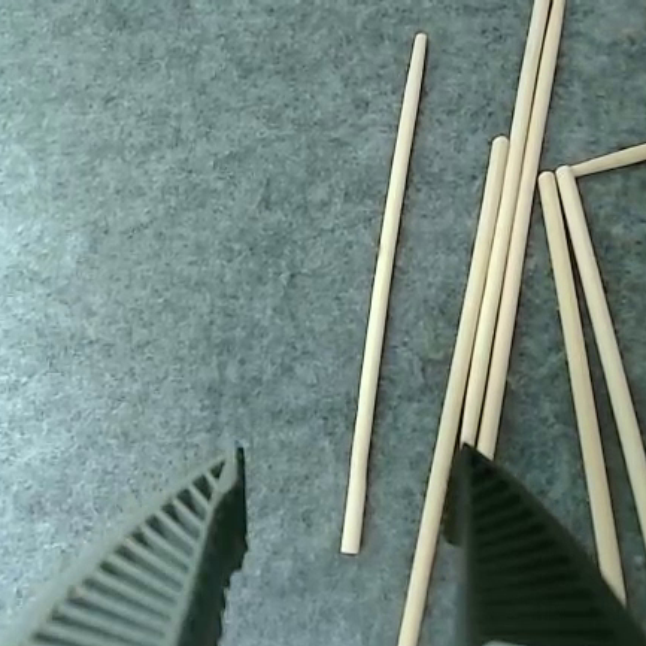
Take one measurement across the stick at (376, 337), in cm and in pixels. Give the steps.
Physical span ~ 19.3 cm
Edge pixels: (348, 553), (416, 35)
Span in pixels = sqrt((416 - 348)**2 + (553 - 35)**2) = 522 px
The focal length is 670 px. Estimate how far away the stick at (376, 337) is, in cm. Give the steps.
Distance from the camera = focal length * physical span / span in pixels = 670 * 19.3 / 522 = 24.8 cm
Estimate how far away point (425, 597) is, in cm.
21.1
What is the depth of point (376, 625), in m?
0.212
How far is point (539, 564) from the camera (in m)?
0.100
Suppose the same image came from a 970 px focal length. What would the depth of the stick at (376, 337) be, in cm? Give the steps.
Distance from the camera = focal length * physical span / span in pixels = 970 * 19.3 / 522 = 35.9 cm
